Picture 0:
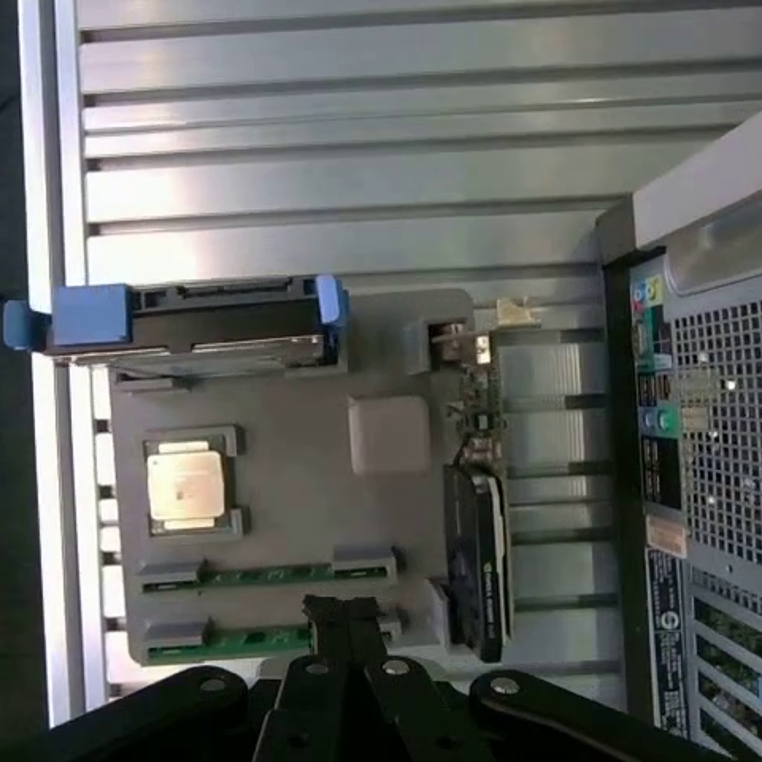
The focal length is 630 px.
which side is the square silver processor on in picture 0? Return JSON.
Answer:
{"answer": "left"}
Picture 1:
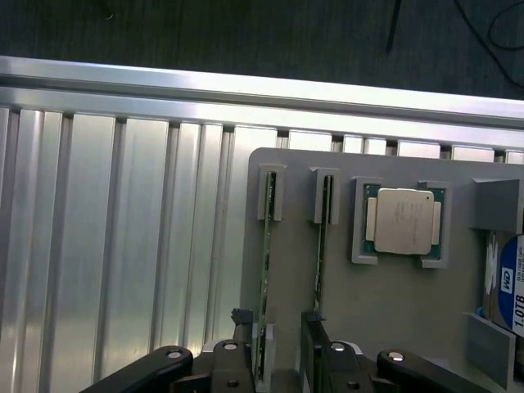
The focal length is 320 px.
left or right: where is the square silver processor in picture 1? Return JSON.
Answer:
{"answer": "right"}
